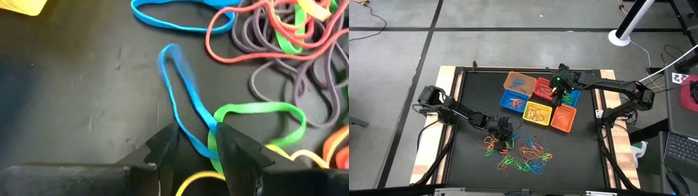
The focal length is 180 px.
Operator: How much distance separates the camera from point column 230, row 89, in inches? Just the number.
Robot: 4.8
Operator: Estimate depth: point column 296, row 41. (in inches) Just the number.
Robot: 4.7
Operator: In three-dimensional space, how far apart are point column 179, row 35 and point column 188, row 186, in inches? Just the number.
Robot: 4.0
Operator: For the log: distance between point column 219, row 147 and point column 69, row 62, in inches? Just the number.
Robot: 4.2
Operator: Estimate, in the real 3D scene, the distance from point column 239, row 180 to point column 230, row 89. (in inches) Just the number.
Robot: 2.6
